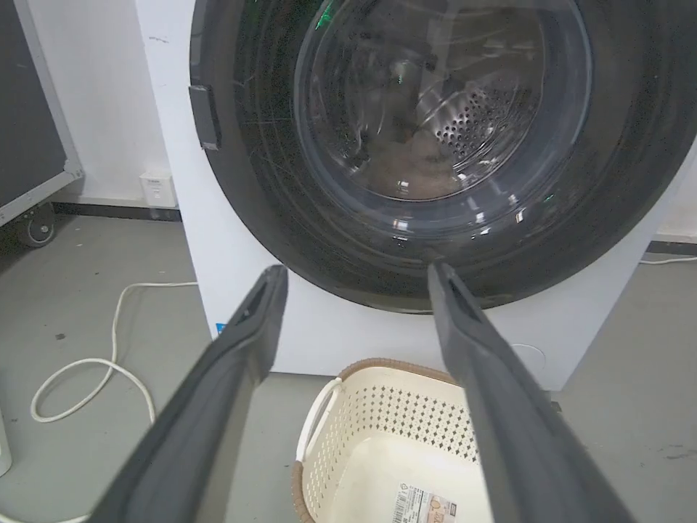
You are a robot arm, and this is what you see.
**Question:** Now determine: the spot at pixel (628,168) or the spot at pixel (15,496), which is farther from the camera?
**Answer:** spot at pixel (15,496)

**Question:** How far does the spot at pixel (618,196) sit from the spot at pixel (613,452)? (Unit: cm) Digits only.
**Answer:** 46.8

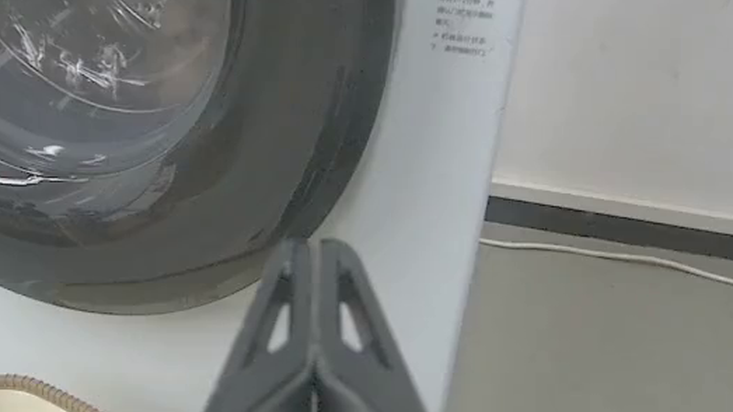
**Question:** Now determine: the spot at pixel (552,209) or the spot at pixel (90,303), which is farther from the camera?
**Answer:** spot at pixel (552,209)

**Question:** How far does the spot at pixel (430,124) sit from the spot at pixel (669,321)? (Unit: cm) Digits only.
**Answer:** 63.7

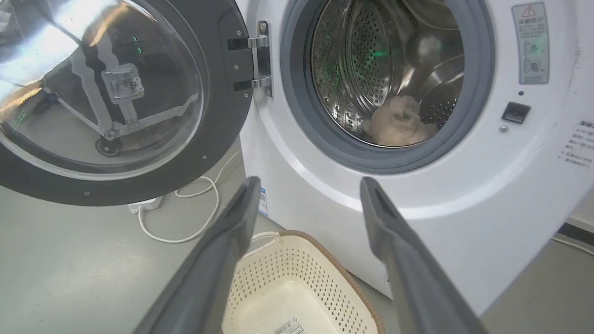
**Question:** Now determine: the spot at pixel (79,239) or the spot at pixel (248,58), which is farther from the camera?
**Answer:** spot at pixel (79,239)

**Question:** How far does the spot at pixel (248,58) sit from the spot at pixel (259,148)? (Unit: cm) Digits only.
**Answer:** 21.6

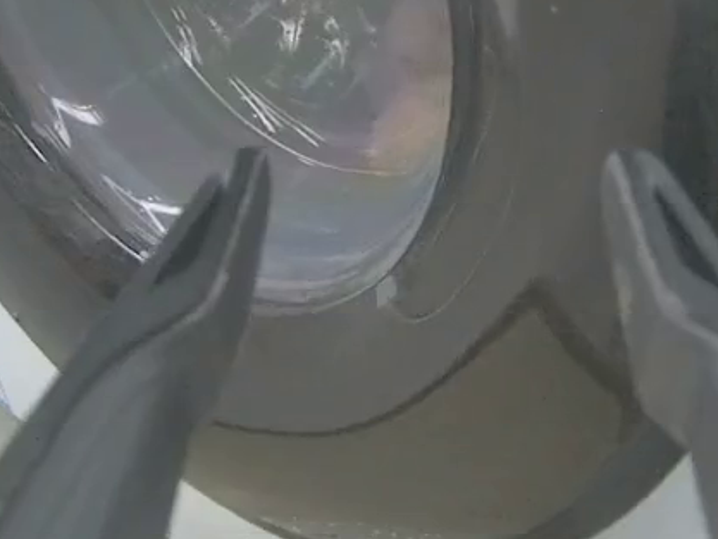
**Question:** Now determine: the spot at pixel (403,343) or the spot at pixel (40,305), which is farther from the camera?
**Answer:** spot at pixel (40,305)

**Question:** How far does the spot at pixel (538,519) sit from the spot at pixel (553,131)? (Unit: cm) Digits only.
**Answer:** 12.7

